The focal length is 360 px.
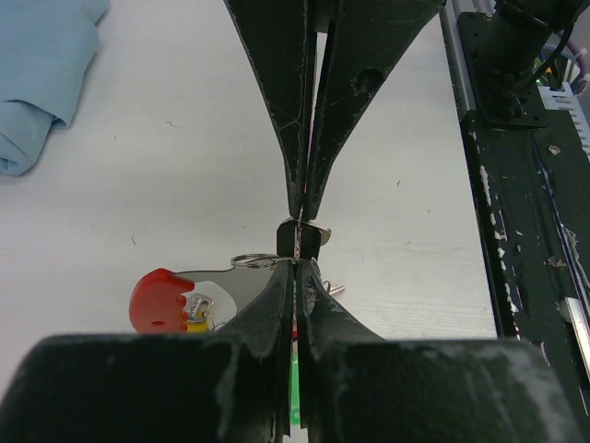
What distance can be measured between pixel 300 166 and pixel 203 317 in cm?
18.6

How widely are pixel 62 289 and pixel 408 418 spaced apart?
1.081ft

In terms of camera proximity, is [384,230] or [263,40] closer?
[263,40]

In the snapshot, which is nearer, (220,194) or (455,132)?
(220,194)

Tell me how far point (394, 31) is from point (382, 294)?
0.238 m

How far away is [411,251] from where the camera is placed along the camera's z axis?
1.027 feet

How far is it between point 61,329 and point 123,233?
0.289 feet

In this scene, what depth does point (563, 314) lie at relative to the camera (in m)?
0.288

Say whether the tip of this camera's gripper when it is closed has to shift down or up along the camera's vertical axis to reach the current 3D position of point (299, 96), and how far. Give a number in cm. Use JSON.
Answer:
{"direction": "up", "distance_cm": 5.6}

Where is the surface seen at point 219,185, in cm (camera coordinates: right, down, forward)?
(-7.6, -3.4, 34.0)

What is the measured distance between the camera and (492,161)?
0.362 m

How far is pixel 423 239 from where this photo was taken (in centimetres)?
31.9

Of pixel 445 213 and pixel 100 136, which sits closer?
pixel 445 213

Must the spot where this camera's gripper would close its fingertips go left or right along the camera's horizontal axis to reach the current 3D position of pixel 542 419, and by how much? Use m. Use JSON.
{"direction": "right", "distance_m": 0.023}

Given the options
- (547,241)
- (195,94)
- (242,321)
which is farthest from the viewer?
(195,94)

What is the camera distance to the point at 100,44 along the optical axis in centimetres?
43.5

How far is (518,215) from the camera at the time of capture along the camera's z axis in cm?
33.2

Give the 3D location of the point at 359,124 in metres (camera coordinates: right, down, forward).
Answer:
(0.063, -0.103, 0.383)

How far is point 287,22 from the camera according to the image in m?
0.085

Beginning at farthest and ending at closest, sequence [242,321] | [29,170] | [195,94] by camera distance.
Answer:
[195,94] → [29,170] → [242,321]

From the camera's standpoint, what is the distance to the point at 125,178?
342 millimetres

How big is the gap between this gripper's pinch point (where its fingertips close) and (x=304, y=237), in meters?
0.017

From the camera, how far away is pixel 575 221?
329mm

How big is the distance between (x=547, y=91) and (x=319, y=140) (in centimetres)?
42.4

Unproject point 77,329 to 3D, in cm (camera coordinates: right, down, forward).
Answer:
(-17.1, 8.3, 27.3)

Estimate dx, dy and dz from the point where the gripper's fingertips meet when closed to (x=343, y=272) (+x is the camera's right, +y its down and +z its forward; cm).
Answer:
(3.8, 2.4, 15.2)

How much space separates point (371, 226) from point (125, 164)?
24.3 centimetres
